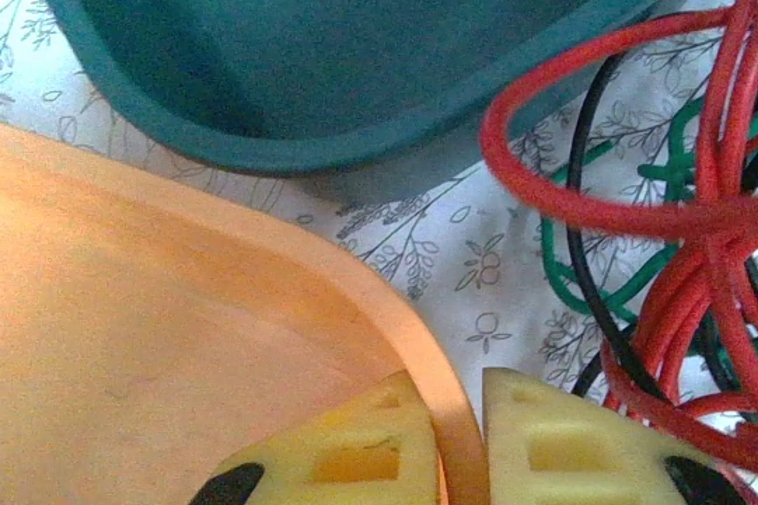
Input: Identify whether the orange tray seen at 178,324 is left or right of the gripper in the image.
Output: left
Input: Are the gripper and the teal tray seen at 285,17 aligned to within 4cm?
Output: no
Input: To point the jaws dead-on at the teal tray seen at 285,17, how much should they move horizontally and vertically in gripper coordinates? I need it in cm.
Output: left: 5.6cm, then up: 4.9cm
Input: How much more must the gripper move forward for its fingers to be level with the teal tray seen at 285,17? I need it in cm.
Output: ~11.1cm
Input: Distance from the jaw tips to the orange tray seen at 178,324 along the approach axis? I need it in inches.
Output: ~1.4in
